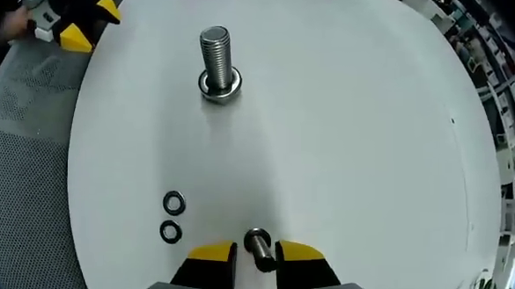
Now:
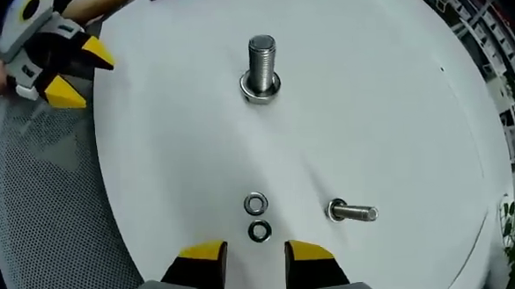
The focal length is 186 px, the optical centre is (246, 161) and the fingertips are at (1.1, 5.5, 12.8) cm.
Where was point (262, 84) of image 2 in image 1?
[216, 81]
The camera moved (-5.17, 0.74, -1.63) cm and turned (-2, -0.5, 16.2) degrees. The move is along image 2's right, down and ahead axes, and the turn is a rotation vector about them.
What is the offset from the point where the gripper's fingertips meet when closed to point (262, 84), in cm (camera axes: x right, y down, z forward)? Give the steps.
Match in image 1: (216, 81)
Lens distortion: small
Without the rotation = (216, 81) rotated by (2, 0.5, -16.2) degrees = (195, 85)
Shift in x = 195 − 262 = -67 px
Pixels from centre = 195 − 246 = -51 px
Depth = (focal length × move right − pixels from centre × move ahead) / shift = (186 × (-5.17) − (-51) × (-1.63)) / (-67) = (-961.62 − 83.13) / (-67) = -1044.75 / (-67) = 15.6 cm
Right of the camera ≈ 1.5 cm
Down from the camera ≈ -6.9 cm
From the fingertips = (right, down, depth) − fingertips = (1.5, -6.9, 15.6) − (1.1, 5.5, 12.8) = (0.4, -12.4, 2.8) cm
If I closed now, would that point be between the fingertips? no
